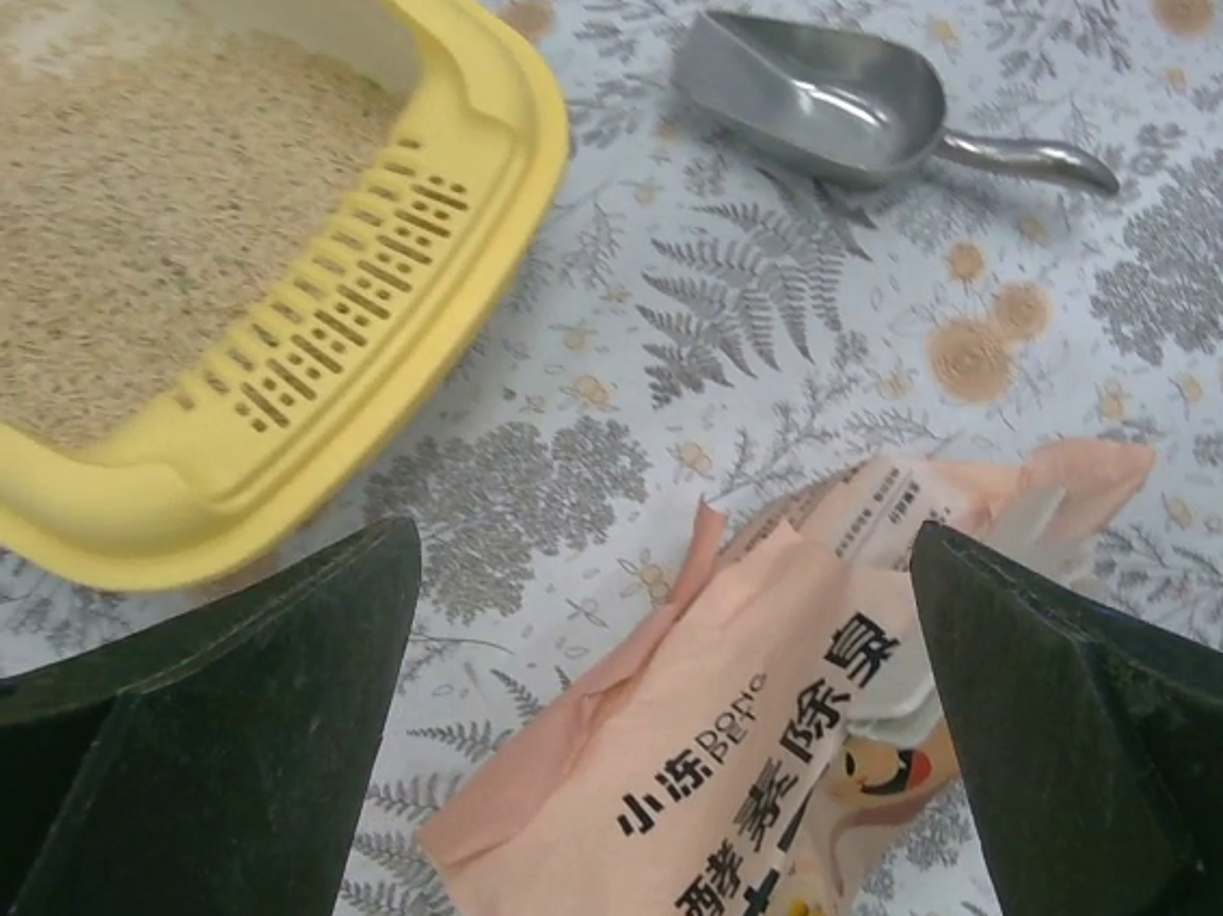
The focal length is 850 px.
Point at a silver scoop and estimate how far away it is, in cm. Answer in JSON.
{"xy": [843, 104], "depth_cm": 46.3}
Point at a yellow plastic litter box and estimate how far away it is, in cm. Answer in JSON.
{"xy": [227, 461], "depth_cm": 29.4}
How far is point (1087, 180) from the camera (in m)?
0.420
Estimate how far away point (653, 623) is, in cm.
30.9
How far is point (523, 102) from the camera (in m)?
0.339
